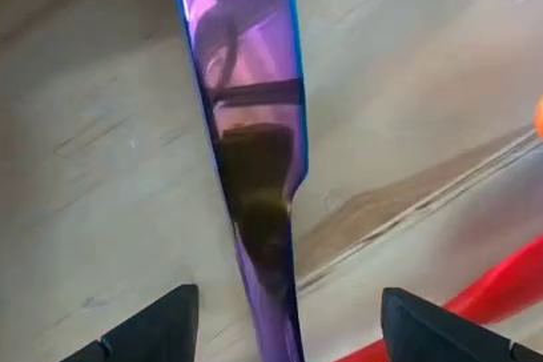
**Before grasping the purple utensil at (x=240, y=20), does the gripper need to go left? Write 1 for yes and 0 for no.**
1

